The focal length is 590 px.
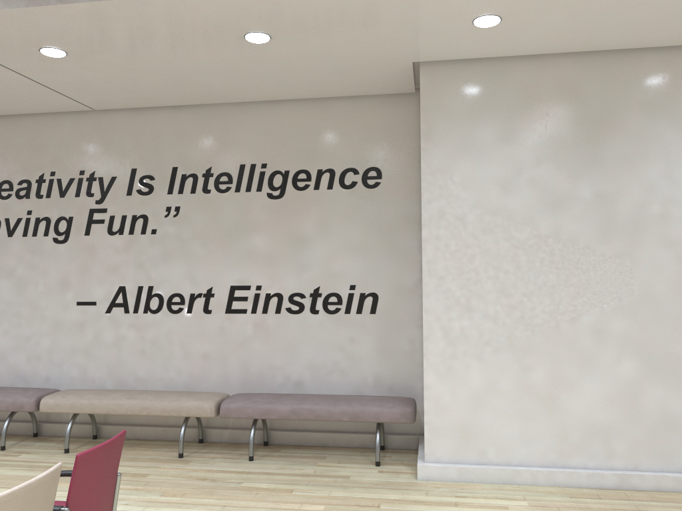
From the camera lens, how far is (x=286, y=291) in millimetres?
6038

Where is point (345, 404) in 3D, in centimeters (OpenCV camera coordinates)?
(4, 135, 538)

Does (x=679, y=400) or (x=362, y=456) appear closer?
(x=679, y=400)

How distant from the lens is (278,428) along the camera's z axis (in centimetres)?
601

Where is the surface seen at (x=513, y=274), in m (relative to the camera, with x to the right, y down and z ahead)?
(1.42, 0.15, 4.87)

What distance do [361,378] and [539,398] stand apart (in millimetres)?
1778

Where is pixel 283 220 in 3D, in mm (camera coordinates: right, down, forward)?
(-591, -364, 6062)

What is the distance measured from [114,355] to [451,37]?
182 inches

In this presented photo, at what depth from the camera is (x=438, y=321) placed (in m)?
4.96

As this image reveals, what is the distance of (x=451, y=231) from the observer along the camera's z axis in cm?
496

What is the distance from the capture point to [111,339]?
20.7ft

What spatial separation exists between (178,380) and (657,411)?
14.7 ft

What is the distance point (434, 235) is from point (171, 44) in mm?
2594

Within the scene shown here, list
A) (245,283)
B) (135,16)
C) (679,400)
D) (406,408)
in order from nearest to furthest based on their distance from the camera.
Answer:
(135,16)
(679,400)
(406,408)
(245,283)

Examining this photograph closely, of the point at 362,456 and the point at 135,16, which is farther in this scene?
the point at 362,456

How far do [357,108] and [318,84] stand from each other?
0.57 meters

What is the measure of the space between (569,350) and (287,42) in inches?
131

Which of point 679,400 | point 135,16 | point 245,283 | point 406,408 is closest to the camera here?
point 135,16

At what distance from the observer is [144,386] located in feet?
20.5

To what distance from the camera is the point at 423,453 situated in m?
5.20

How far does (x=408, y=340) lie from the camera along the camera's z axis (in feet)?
19.1

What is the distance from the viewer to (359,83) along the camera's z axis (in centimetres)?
554
